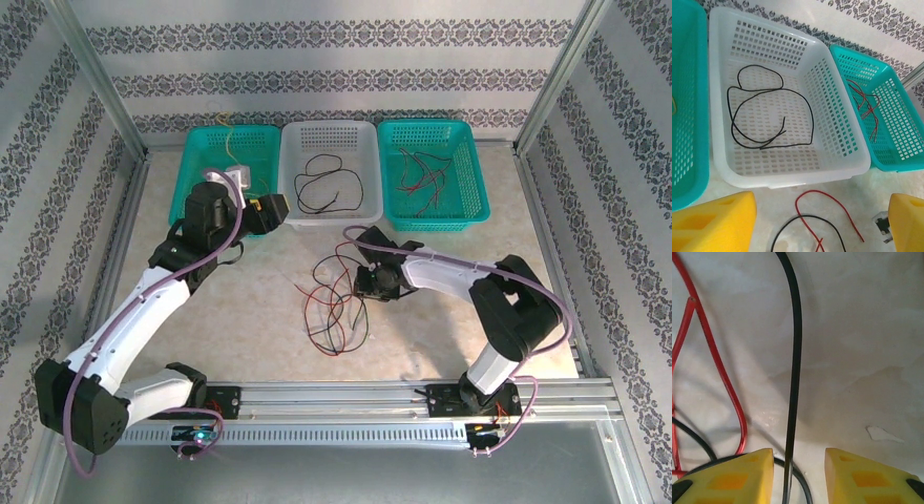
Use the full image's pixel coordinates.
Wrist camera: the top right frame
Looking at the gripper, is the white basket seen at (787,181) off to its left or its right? left
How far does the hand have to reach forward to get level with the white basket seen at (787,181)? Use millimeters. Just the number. 145
